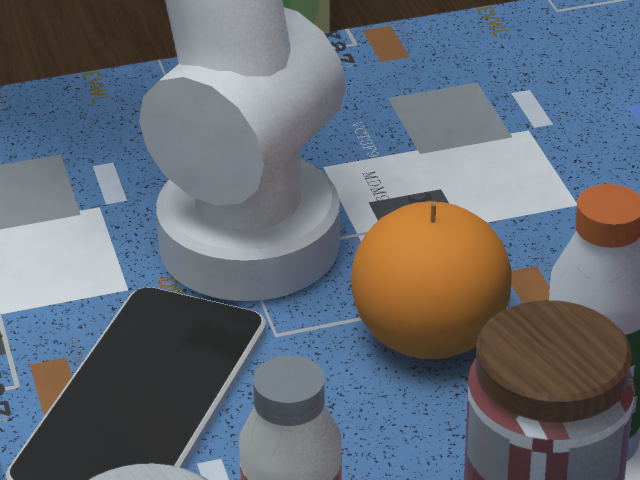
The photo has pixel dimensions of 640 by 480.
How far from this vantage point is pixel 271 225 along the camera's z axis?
106.5 cm

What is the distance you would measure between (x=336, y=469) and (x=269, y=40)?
0.243m

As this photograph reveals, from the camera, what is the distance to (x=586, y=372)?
0.812 meters

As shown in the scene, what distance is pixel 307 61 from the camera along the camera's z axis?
1035mm

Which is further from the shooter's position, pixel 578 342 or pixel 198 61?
pixel 198 61

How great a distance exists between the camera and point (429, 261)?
38.84 inches

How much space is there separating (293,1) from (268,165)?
179.1 cm

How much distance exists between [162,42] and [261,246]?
6.383 feet

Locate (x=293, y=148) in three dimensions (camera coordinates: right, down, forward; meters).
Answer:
(-0.013, -0.047, 1.035)

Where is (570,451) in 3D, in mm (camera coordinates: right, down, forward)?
(100, 85, 815)

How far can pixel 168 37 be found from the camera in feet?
9.763

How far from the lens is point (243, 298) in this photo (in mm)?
1065

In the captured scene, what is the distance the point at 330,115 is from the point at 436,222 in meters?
0.098

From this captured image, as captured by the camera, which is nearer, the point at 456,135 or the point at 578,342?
the point at 578,342

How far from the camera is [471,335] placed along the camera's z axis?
1.001 metres

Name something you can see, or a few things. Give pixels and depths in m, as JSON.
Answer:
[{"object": "bottle", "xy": [290, 425], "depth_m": 0.847}]

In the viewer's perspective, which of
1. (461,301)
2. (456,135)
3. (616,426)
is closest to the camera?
(616,426)

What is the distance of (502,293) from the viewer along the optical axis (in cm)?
100.4
